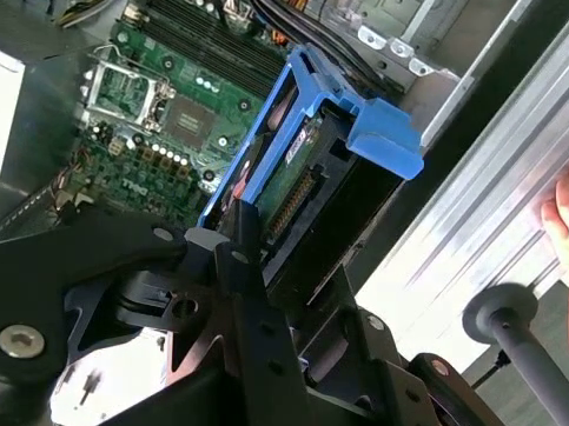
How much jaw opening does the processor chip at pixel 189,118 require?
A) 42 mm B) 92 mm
A

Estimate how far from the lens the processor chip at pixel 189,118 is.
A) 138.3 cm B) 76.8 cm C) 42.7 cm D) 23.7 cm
C

